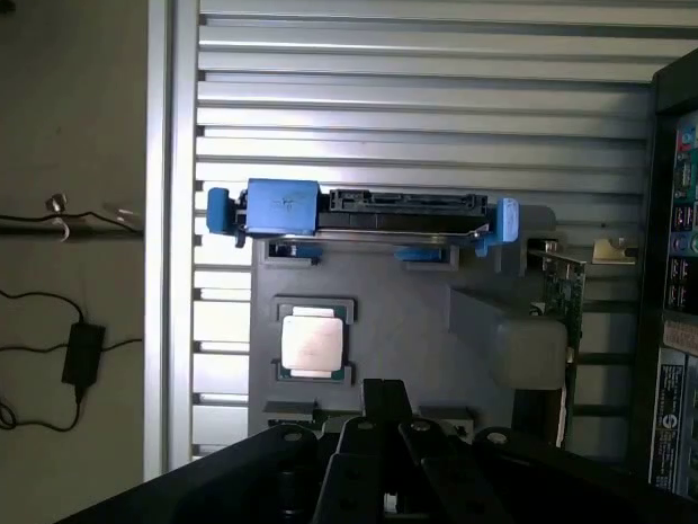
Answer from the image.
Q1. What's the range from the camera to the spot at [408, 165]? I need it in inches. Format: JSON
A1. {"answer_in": 12.8}

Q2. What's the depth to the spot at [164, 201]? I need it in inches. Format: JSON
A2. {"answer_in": 13.0}

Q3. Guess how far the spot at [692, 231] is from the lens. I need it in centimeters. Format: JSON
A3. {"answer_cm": 28.1}

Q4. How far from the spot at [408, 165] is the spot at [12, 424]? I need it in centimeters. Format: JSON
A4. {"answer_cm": 142.9}

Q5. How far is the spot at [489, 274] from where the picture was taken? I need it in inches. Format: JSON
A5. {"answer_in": 12.5}

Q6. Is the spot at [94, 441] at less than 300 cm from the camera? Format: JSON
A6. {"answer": true}

